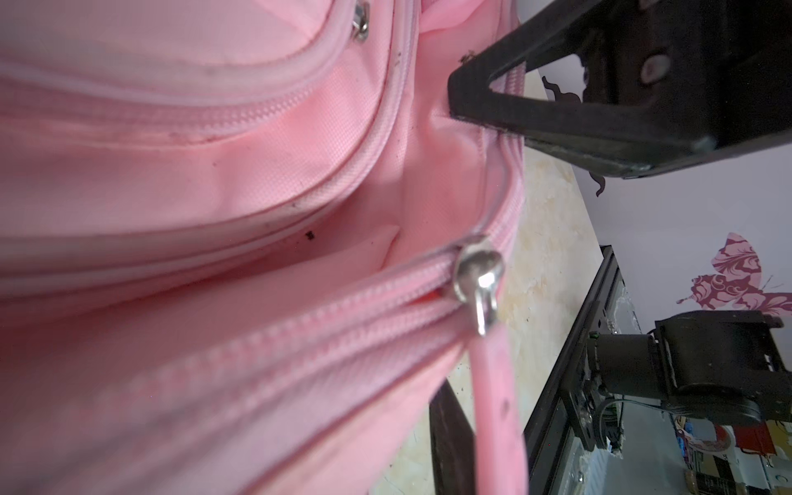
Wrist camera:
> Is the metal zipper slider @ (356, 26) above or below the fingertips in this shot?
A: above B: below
A: above
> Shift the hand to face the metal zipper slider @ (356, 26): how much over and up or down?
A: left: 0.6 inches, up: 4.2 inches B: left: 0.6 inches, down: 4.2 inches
A: left: 0.6 inches, up: 4.2 inches
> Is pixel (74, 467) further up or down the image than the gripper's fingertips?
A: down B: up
A: down
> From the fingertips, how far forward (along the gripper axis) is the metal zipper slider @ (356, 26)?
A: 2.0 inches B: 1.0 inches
A: 2.0 inches
